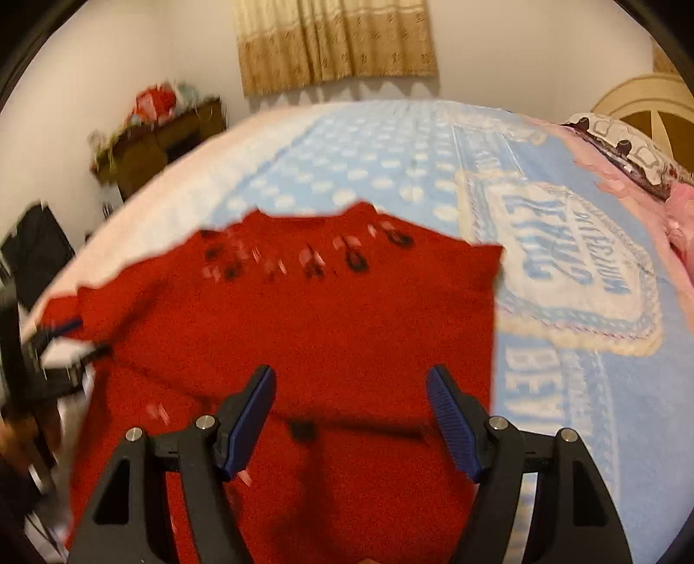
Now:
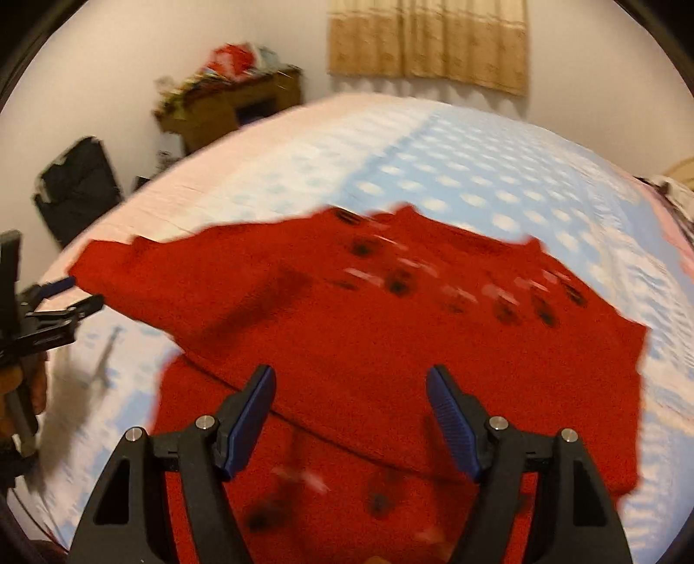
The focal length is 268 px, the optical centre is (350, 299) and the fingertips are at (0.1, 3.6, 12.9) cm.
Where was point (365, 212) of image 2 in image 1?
[224, 226]
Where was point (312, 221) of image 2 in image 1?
[187, 245]
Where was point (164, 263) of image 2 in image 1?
[97, 302]
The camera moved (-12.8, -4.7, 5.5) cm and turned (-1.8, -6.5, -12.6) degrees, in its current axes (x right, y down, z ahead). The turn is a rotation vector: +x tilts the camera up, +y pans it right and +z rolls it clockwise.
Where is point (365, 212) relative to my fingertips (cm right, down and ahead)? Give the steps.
Match in image 1: (224, 226)
Lens distortion: too large to triangulate
Depth by eye: about 30.0 cm
Right of the camera: about 1.6 cm
Down from the camera: about -10.1 cm
From the fingertips = (right, down, depth) - fingertips = (1.6, -10.1, 30.0) - (0.1, 3.6, 12.9) = (1.5, -13.7, 17.1) cm
Would closing now pinch that exact spot? no
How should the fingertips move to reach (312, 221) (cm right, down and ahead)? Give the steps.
Match in image 1: (187, 245)
Lens distortion: too large to triangulate
Depth by eye: about 27.8 cm
Right of the camera: about -4.1 cm
Down from the camera: about -8.4 cm
From the fingertips = (right, down, depth) - fingertips = (-4.1, -8.4, 27.8) - (0.1, 3.6, 12.9) = (-4.2, -12.0, 14.9) cm
Would closing now pinch that exact spot? no
